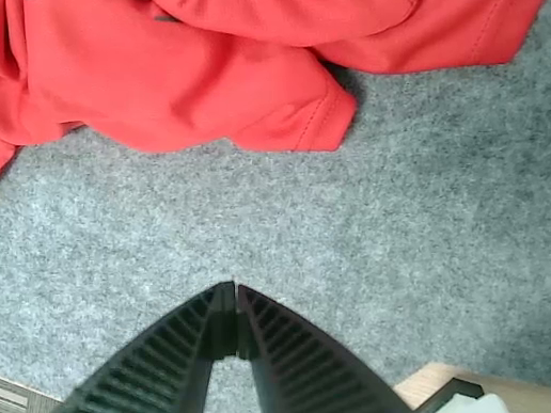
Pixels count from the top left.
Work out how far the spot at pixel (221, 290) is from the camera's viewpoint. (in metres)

0.129m.

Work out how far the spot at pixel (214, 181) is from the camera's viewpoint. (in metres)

0.238m.

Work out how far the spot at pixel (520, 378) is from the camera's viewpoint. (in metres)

0.219m.

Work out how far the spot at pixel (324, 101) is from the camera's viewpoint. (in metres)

0.202m.

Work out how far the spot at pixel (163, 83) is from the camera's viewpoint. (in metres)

0.199m.

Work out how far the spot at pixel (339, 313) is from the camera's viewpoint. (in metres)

0.233m.

